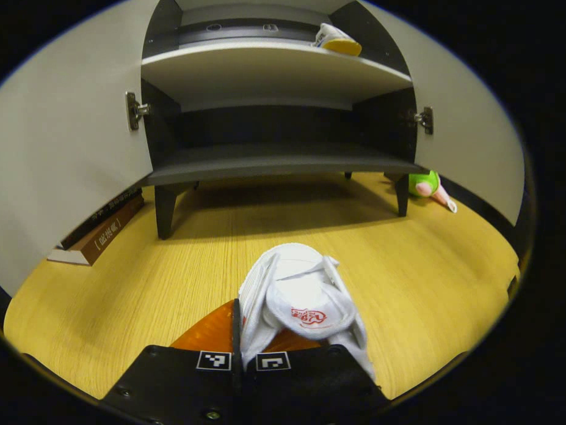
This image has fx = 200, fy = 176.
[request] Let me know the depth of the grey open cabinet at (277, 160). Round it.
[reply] 25 centimetres
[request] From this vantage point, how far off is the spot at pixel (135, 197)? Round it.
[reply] 36 centimetres
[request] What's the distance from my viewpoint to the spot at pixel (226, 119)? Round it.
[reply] 40 centimetres
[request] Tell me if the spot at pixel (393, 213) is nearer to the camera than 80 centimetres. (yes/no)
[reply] yes
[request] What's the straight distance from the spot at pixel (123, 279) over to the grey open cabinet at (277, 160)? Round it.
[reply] 29 centimetres
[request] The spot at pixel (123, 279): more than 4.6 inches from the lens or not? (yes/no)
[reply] yes
